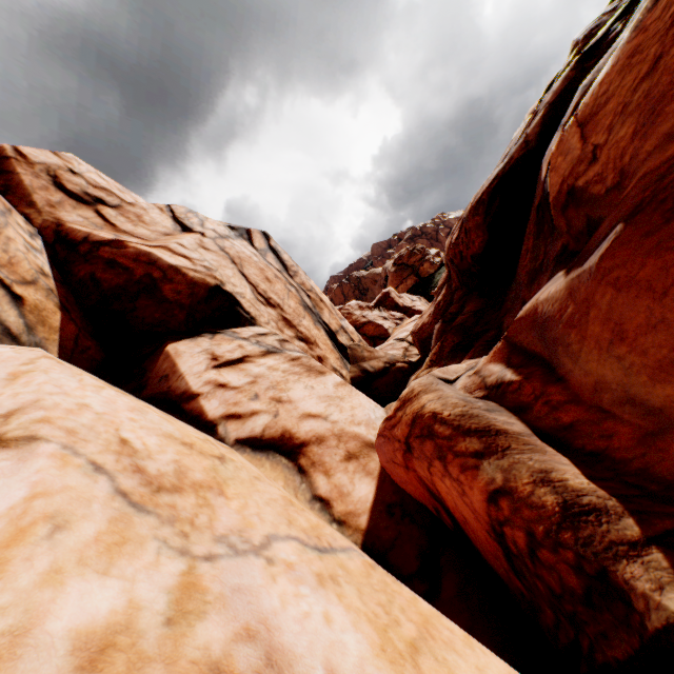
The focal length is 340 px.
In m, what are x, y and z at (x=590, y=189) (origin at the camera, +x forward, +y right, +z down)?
(5.04, 3.79, -2.21)

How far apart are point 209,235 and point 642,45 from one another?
1486cm

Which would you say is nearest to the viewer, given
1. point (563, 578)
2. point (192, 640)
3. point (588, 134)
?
point (192, 640)

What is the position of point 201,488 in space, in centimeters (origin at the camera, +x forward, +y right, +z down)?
(392, -157, 176)

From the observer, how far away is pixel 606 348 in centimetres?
377

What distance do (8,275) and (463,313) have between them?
44.7ft

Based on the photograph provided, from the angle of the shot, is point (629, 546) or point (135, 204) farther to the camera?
point (135, 204)

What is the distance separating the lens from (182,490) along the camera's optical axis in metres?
3.67

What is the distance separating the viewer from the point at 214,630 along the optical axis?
2.23m

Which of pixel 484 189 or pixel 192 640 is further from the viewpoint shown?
pixel 484 189

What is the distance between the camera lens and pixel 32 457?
2.92 meters

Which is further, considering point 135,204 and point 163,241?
point 135,204

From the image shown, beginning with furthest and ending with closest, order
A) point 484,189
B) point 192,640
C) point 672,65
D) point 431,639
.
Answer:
point 484,189 > point 672,65 > point 431,639 > point 192,640

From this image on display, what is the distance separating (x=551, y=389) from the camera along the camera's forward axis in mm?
4637

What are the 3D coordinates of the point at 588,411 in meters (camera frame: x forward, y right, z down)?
(4.12, 3.07, 0.91)

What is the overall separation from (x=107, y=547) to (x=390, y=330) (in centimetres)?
3094

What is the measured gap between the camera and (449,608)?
4.79m

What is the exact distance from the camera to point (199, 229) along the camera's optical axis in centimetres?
1627

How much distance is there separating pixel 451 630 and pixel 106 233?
1412 centimetres

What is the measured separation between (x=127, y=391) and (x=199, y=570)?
863cm

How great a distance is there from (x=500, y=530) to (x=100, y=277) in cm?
1238

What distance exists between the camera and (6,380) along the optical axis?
396 centimetres

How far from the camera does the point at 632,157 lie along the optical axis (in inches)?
166
